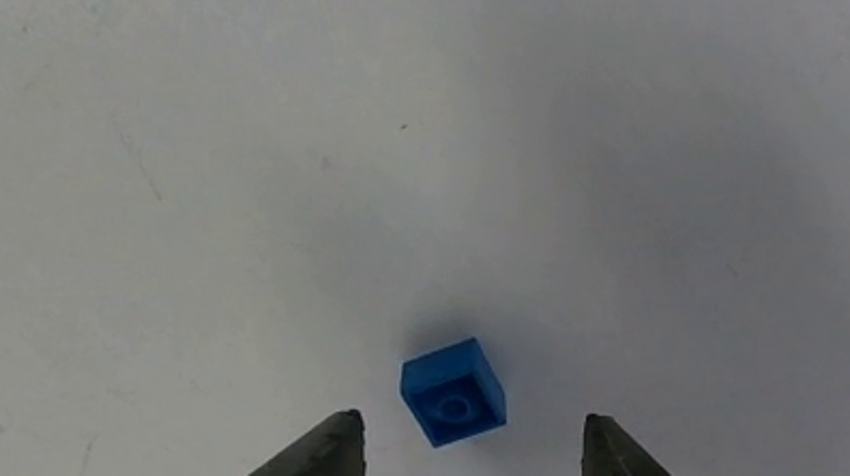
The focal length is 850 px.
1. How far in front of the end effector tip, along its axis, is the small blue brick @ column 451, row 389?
1.3 centimetres
